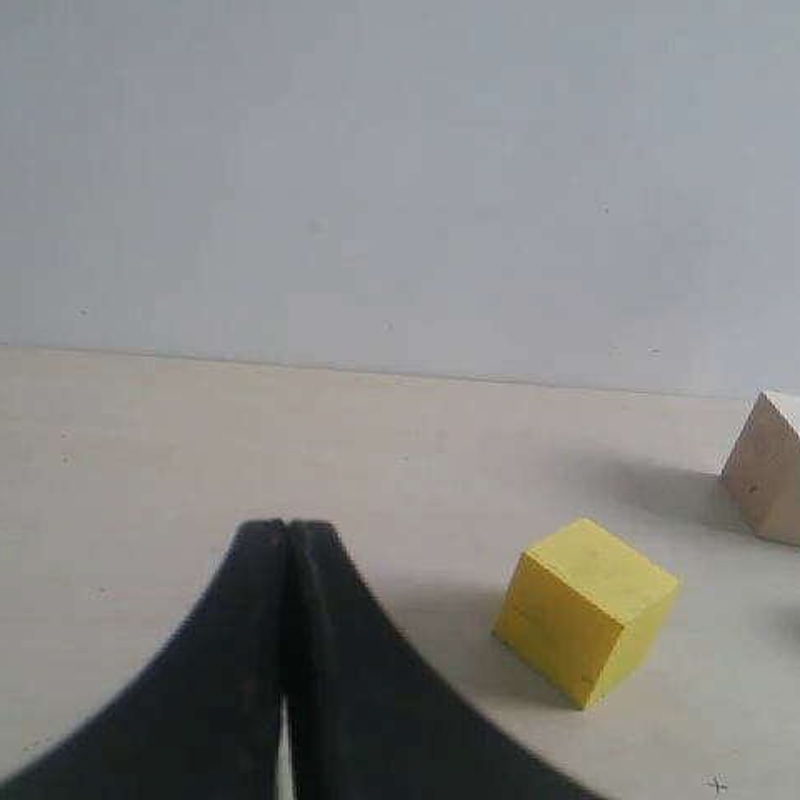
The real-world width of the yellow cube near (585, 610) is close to 8.8 cm.
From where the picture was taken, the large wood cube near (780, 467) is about 56.5 cm away.
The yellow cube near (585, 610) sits 40.6 cm from the camera.
